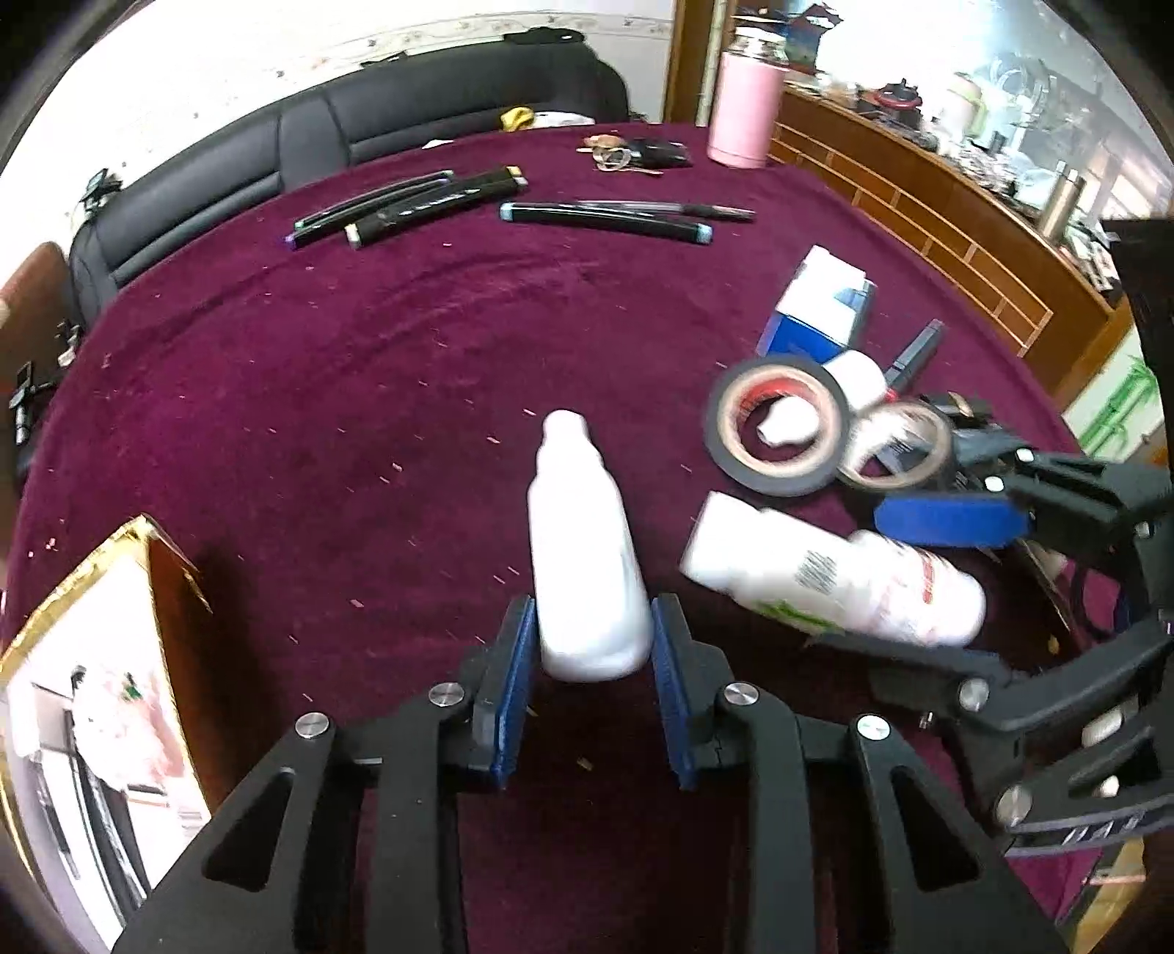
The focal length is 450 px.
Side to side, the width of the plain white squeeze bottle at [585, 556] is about 2.9 centimeters.
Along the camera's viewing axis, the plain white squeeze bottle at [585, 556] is 11.5 centimeters out.
